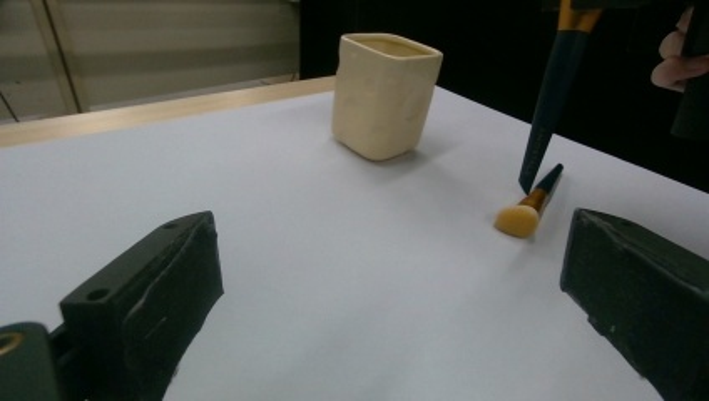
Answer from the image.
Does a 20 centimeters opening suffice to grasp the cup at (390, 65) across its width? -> Yes
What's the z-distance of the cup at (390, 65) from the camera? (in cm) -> I'd say 31.7 centimeters.
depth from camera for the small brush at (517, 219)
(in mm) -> Estimated at 306 millimeters.
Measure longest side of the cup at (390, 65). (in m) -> Maybe 0.136 meters.
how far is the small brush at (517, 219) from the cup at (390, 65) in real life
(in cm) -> Somewhere around 17.1 centimeters.
